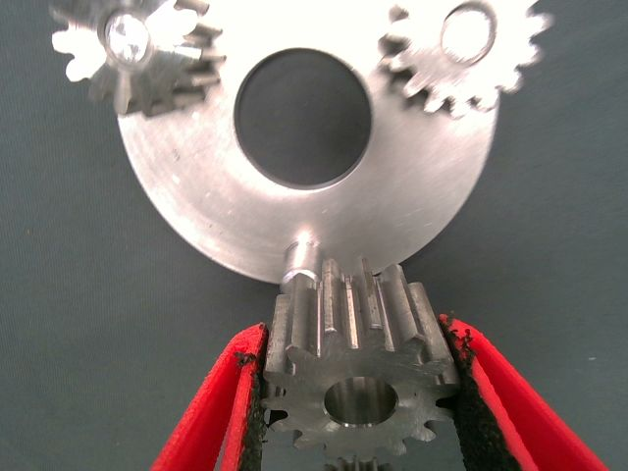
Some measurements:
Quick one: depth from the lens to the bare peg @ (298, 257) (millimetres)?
148 millimetres

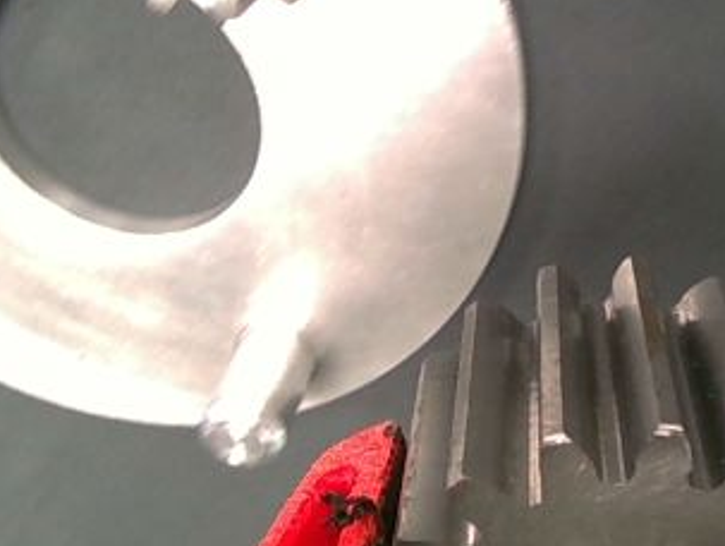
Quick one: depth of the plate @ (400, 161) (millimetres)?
159 millimetres

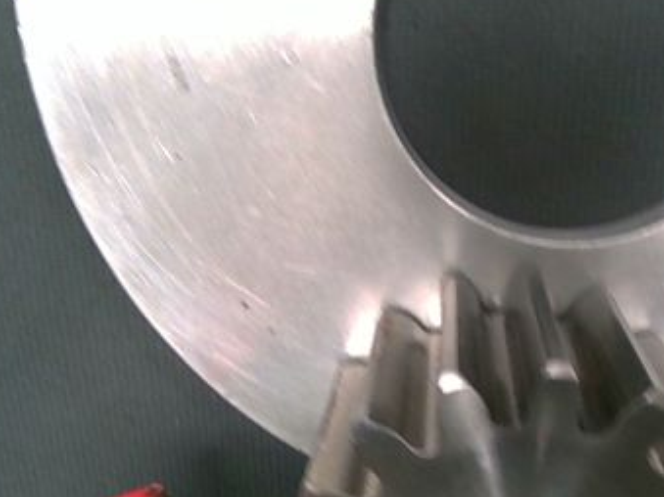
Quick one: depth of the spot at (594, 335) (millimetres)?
90 millimetres

